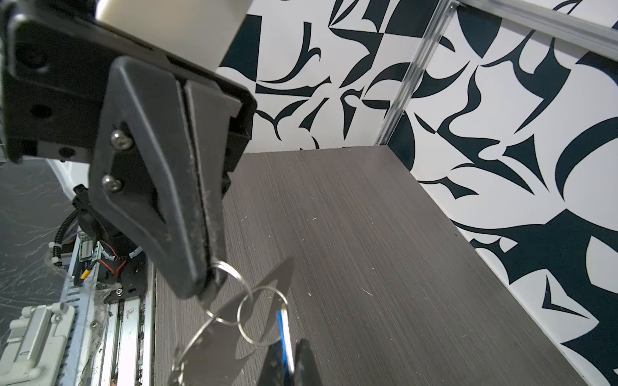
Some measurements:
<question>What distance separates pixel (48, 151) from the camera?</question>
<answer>about 106 millimeters</answer>
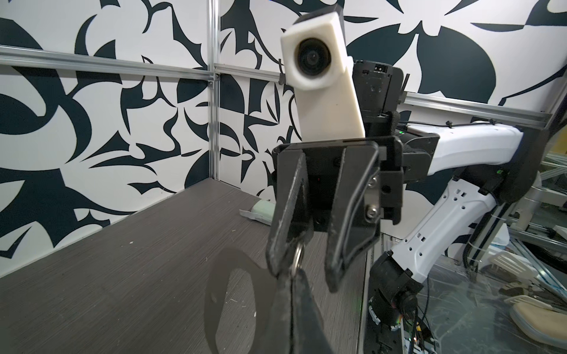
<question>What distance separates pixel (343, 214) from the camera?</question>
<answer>about 105 millimeters</answer>
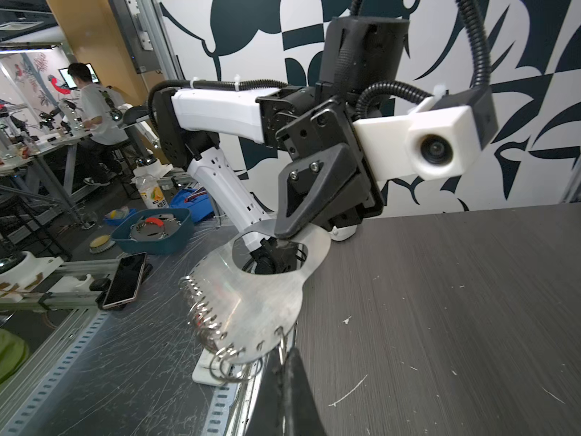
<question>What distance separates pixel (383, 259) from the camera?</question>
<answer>about 589 millimeters</answer>
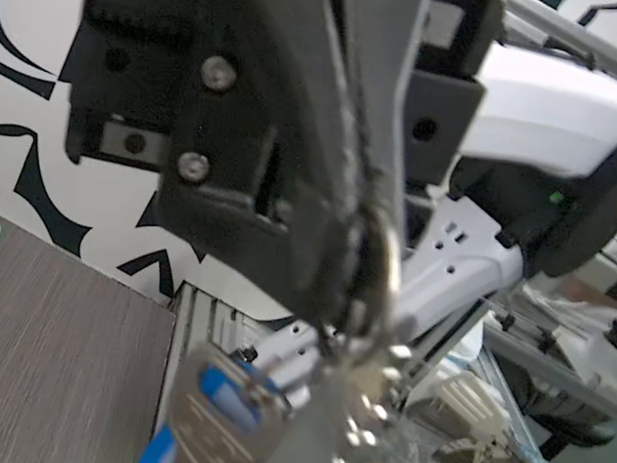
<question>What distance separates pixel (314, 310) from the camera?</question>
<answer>about 94 millimeters</answer>
